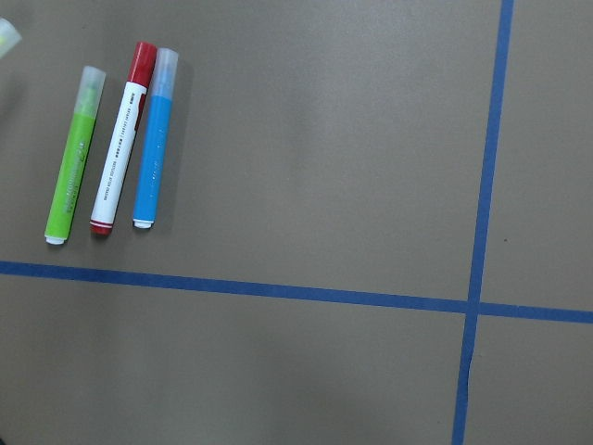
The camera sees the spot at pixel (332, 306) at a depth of 0.340 m.
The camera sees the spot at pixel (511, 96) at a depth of 0.345 m.
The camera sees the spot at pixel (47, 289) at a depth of 0.326 m.
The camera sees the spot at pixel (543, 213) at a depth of 0.349 m.
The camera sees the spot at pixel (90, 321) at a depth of 0.328 m.
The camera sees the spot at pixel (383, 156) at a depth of 0.340 m.
